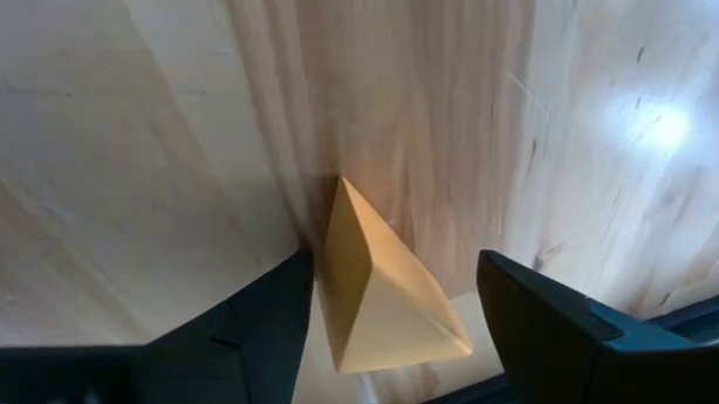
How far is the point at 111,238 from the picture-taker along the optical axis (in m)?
0.082

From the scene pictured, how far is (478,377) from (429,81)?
0.515 feet

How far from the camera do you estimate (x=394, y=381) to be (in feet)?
0.529

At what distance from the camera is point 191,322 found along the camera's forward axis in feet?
0.220

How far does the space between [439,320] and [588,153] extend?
6.4 cm

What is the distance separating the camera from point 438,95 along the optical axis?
0.083 metres

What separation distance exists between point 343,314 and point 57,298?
0.217ft

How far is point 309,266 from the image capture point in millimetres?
99

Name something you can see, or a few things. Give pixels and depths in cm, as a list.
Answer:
- small tan-orange block (379, 288): 8.0 cm

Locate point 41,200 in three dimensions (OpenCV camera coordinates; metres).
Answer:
(-0.061, 0.000, 0.073)

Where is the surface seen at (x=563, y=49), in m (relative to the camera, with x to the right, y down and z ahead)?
(0.046, -0.034, 0.084)

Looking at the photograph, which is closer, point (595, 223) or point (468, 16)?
point (468, 16)

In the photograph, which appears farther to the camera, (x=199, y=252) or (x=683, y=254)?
(x=683, y=254)

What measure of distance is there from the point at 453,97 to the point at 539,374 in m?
0.060

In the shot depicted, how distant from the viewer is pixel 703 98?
10.6 cm

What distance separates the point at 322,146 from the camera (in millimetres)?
83

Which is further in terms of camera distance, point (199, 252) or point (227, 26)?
point (199, 252)

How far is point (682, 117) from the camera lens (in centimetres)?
10.8
